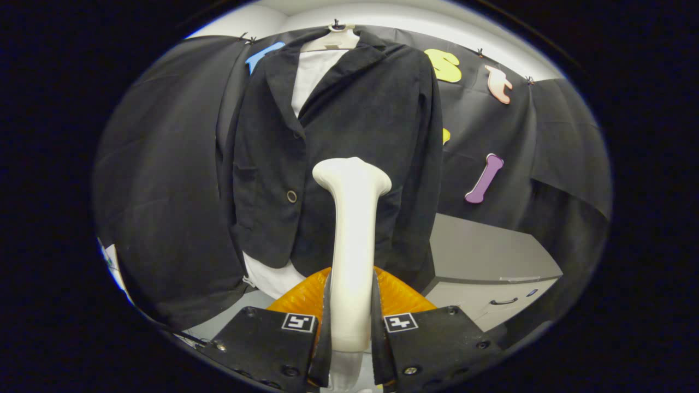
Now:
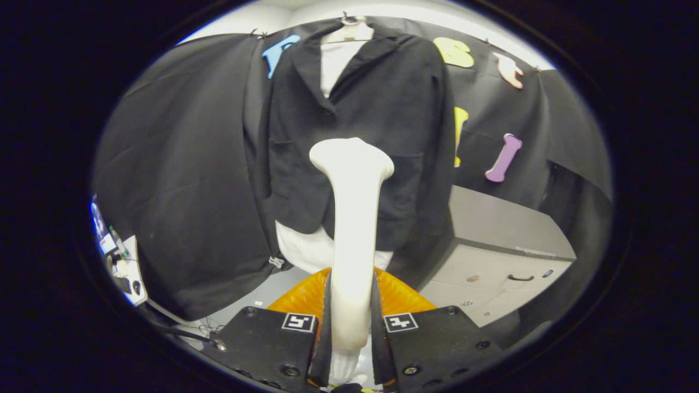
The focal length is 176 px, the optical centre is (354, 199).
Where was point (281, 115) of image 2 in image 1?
[247, 135]
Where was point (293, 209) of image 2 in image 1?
[258, 242]
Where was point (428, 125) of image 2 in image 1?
[410, 154]
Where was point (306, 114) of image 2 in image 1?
[272, 136]
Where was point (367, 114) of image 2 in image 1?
[340, 140]
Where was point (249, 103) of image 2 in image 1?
[225, 115]
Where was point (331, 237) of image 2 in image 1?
[299, 272]
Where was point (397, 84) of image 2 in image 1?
[378, 103]
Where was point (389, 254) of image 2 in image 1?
hidden
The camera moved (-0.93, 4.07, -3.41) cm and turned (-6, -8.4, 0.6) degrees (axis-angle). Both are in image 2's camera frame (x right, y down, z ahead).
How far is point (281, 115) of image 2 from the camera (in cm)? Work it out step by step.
Match in image 1: (247, 135)
Lens distortion: too large to triangulate
Estimated depth ≈ 32.8 cm
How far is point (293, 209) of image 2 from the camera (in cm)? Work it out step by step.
Match in image 1: (258, 242)
Lens distortion: too large to triangulate
Estimated depth ≈ 39.3 cm
